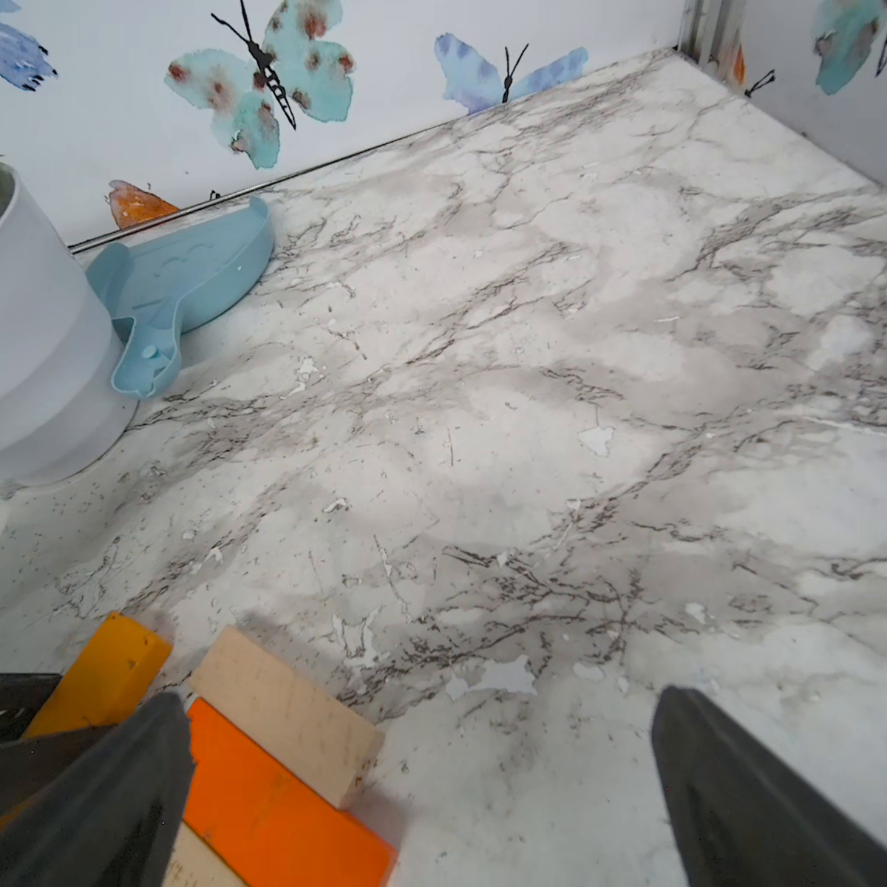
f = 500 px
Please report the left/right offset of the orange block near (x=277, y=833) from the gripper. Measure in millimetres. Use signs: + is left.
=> 45
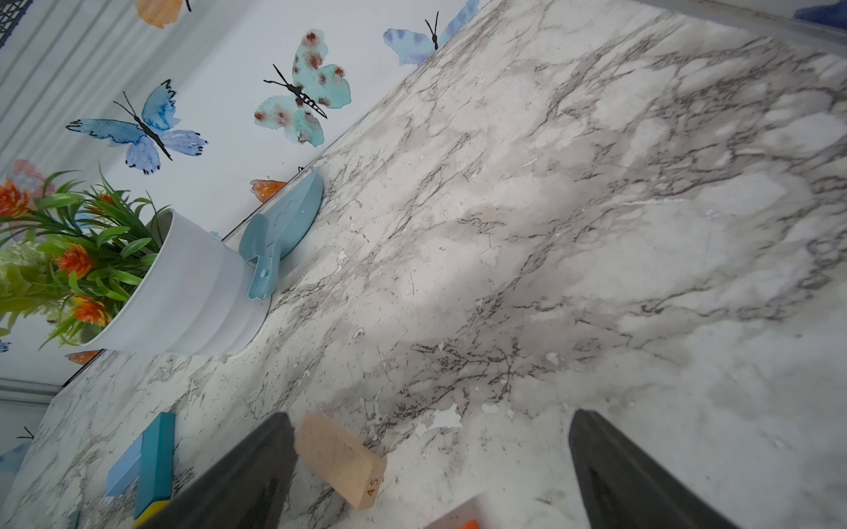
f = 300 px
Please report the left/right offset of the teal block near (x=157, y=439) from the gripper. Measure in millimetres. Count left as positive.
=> 289
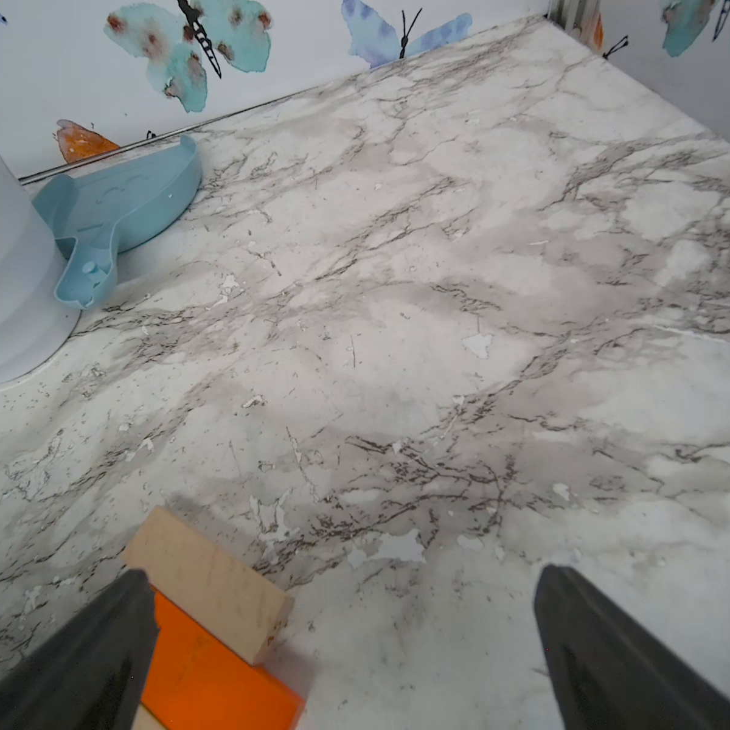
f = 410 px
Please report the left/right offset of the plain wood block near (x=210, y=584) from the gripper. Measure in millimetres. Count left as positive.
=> 54
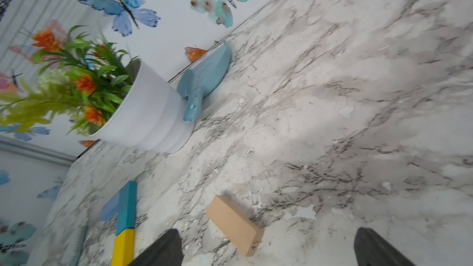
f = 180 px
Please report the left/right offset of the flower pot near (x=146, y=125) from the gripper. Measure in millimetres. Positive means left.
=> 174
